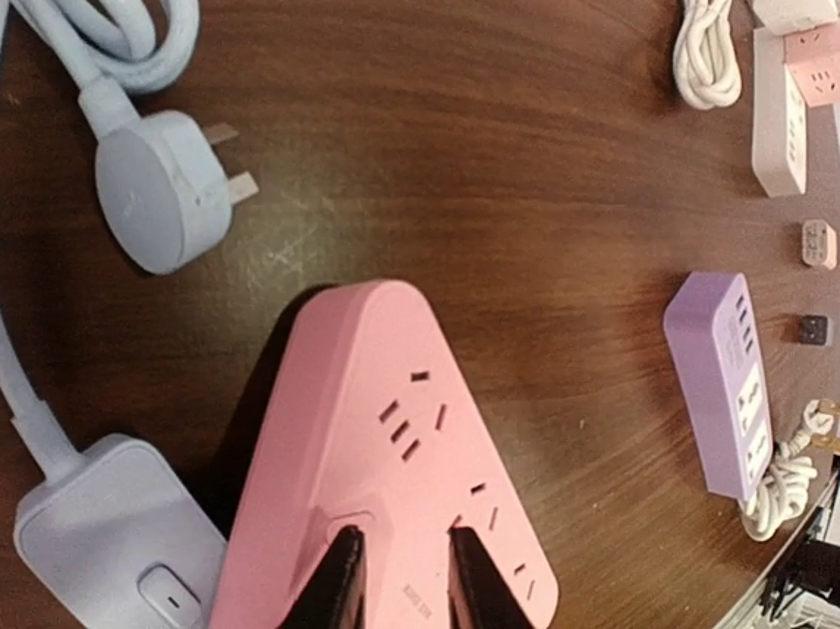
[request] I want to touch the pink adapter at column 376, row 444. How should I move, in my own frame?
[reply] Left: 0.3 inches, then up: 0.3 inches, then forward: 1.0 inches
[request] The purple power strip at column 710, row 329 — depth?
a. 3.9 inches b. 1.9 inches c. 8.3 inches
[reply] c.
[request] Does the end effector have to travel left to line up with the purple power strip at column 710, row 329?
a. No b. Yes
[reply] a.
